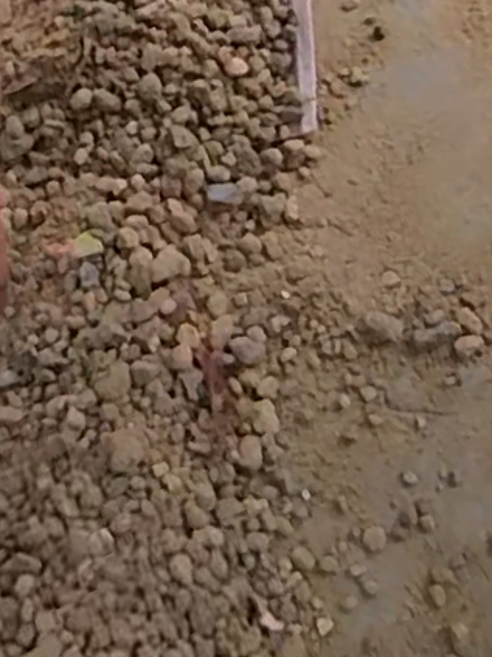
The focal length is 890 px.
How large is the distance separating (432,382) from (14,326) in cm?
38.0

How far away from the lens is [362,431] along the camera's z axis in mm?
790

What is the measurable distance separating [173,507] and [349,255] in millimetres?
272

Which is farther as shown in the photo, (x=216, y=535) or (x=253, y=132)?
(x=253, y=132)

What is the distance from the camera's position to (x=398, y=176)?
836mm

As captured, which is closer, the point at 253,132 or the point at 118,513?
the point at 118,513

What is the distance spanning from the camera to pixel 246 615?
0.744m

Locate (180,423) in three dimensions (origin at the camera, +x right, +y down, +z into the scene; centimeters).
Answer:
(-5.5, 7.9, 76.4)

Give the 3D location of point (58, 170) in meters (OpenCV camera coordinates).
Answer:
(-0.177, -0.149, 0.828)

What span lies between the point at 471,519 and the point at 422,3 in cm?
50.0

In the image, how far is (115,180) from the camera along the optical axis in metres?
0.810

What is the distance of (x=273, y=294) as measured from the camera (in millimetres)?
806

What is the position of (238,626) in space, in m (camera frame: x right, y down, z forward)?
(-0.007, 0.231, 0.722)

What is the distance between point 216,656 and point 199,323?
26.6cm

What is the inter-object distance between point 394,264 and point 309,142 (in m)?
0.143

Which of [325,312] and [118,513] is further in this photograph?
[325,312]

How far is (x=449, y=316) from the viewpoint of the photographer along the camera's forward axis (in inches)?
31.21

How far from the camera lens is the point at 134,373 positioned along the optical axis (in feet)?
2.486

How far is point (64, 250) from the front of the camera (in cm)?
80.3

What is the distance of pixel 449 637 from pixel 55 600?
0.317 meters

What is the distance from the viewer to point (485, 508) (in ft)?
2.521
